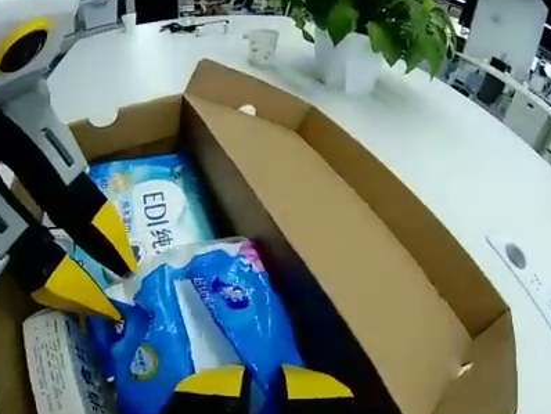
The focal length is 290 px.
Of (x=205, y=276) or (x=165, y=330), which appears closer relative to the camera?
(x=165, y=330)

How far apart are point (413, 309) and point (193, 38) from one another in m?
0.986

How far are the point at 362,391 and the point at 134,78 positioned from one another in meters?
0.639

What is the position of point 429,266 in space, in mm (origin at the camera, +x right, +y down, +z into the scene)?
(131, 48, 220)

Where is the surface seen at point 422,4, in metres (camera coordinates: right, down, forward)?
(0.245, -0.336, 0.351)

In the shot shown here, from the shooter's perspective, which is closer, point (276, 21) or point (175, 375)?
point (175, 375)

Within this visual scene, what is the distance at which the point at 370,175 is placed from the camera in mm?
271

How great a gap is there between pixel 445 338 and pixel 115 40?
4.070ft

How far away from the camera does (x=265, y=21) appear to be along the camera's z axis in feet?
4.041

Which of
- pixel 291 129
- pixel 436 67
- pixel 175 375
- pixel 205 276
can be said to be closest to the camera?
pixel 175 375

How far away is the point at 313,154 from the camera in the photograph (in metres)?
0.304

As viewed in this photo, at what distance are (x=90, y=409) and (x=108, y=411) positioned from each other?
0.026 metres

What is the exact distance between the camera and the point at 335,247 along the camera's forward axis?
0.518ft

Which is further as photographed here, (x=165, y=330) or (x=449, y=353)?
(x=449, y=353)

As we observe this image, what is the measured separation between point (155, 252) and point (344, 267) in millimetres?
126

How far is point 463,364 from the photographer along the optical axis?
5.23 inches

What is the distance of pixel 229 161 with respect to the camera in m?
0.179

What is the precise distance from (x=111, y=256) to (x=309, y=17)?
0.525 meters

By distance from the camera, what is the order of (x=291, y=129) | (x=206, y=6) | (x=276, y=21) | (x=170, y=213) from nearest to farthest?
(x=170, y=213) < (x=291, y=129) < (x=276, y=21) < (x=206, y=6)

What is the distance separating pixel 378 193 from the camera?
0.863 ft

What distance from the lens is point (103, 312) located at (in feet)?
0.386

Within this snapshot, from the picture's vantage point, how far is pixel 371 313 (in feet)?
0.405

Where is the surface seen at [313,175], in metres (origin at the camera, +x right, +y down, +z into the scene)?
(0.032, -0.027, 0.247)
